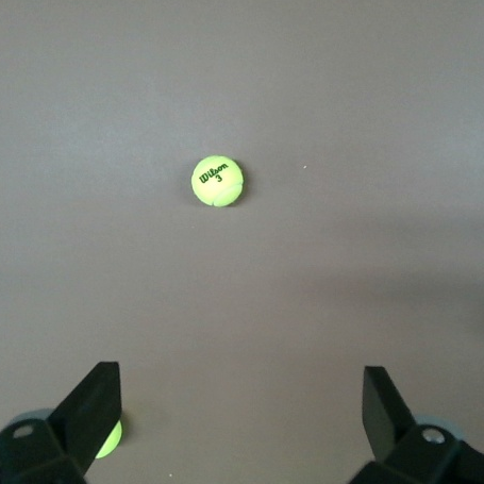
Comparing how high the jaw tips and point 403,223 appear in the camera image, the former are lower.
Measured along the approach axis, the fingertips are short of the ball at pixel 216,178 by 38.1 cm.
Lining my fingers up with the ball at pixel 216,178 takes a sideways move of 5.7 cm left.
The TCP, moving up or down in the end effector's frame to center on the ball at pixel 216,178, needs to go 10.1 cm up.
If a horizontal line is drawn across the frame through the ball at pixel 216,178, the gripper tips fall below it.
